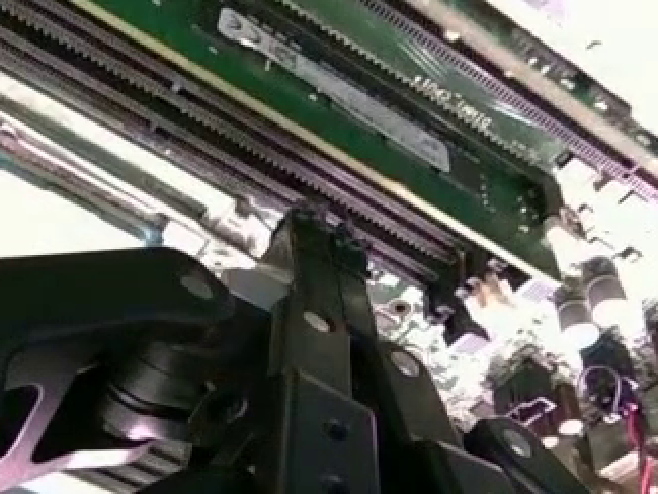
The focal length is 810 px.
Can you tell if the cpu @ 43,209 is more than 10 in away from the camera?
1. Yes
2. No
2
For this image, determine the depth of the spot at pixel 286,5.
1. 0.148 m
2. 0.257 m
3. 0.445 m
1
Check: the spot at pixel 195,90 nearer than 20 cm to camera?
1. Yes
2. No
1
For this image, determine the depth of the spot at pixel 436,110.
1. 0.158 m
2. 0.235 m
1
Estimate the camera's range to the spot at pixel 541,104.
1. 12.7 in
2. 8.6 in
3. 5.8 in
3
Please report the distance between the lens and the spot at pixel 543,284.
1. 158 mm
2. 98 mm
1
